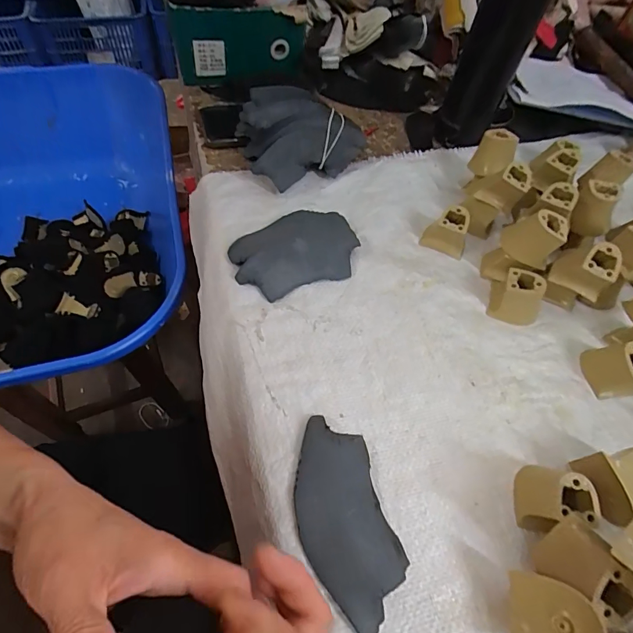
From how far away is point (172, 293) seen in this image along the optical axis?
1.568 ft

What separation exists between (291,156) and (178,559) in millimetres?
384

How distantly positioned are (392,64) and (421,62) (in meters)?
0.04

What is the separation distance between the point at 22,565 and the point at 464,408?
298 mm

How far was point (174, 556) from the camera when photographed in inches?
7.68

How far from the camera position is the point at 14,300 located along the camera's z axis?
48.2 cm

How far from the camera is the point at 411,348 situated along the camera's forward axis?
36.6 centimetres

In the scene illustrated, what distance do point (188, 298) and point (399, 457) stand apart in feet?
3.09

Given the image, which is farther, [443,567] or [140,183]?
[140,183]

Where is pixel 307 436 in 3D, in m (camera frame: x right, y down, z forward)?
(-0.008, 0.089, 0.309)

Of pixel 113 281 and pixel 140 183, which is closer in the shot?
pixel 113 281

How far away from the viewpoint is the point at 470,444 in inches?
12.77

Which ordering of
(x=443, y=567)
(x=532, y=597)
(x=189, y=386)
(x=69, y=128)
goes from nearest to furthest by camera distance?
(x=532, y=597) < (x=443, y=567) < (x=69, y=128) < (x=189, y=386)

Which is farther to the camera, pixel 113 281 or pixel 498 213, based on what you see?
pixel 113 281

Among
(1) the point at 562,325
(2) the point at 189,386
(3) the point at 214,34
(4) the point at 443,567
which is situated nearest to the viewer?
(4) the point at 443,567

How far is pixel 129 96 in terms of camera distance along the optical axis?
723 mm

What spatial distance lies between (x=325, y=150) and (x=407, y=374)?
0.879 feet

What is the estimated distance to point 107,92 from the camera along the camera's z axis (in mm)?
730

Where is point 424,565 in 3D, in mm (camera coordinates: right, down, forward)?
(69, 161, 277)

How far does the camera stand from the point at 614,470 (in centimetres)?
29.4

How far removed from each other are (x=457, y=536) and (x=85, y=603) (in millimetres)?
227

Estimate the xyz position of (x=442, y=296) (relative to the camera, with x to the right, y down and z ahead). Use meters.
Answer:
(0.120, -0.020, 0.401)

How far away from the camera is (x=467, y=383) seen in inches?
13.90
